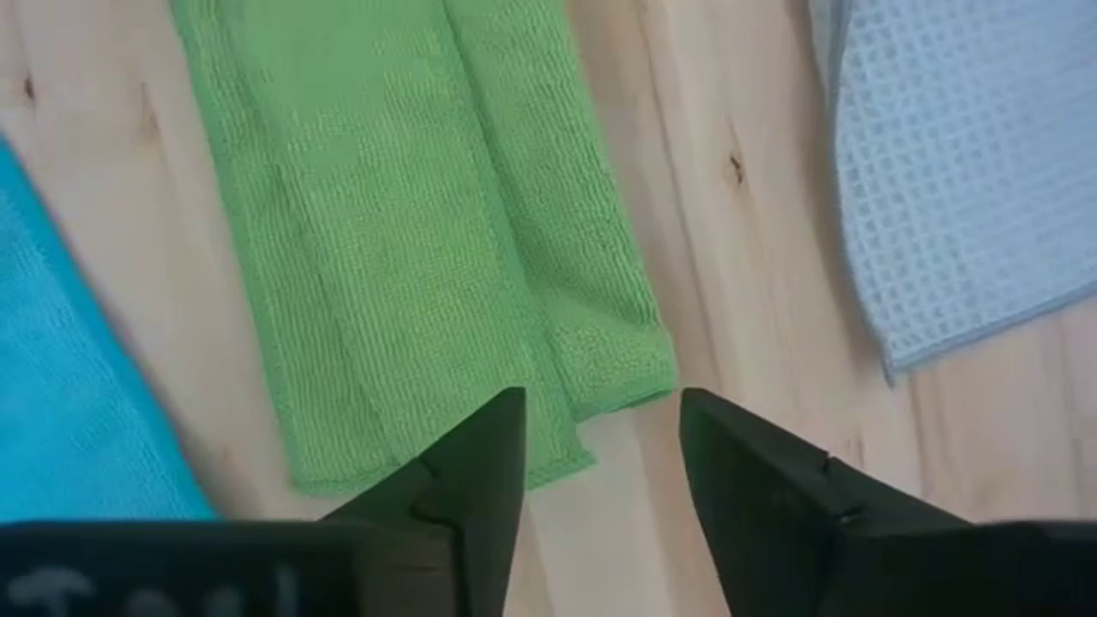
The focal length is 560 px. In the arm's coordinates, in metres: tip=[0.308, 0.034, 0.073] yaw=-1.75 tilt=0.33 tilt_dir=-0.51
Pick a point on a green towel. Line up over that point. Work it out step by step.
Green towel: pixel (439, 256)
Where the gripper would land: (557, 355)
Error right in the picture ≈ -0.038 m
Error up in the picture ≈ 0.032 m
Picture right, in the arm's axes = (cos(yaw), sin(yaw)) = (cos(-1.75), sin(-1.75)) = (-0.178, -0.984)
Picture up, in the arm's axes = (-sin(yaw), cos(yaw)) = (0.984, -0.178)
Move = error right · picture right + error up · picture up = -0.038 · (-0.178, -0.984) + 0.032 · (0.984, -0.178) = (0.038, 0.032) m
Target = tip + move = (0.308, 0.034) + (0.038, 0.032) = (0.346, 0.066) m
Length of the move = √(0.038² + 0.032²) = 0.050 m
Lined up already (within 0.02 m)? 0.050 ≥ 0.02, so no
